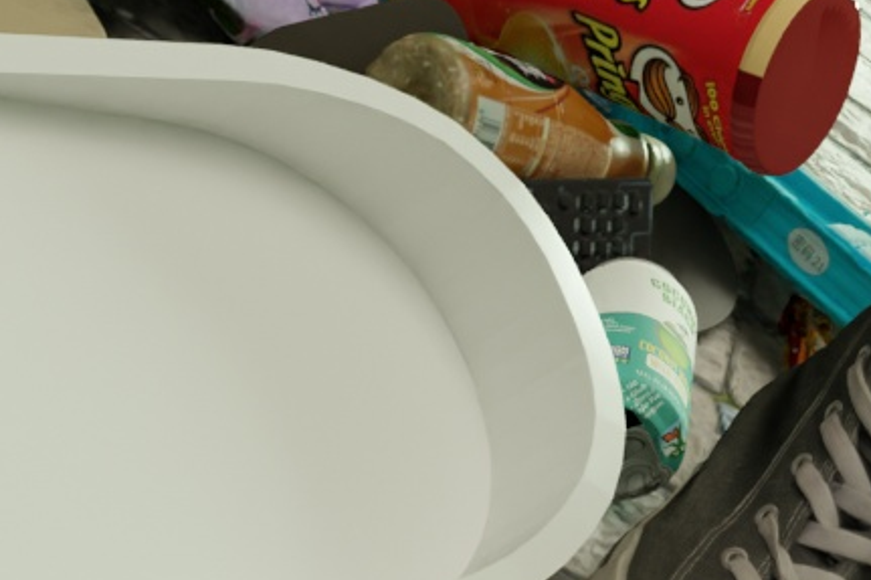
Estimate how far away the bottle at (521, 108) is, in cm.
77.1
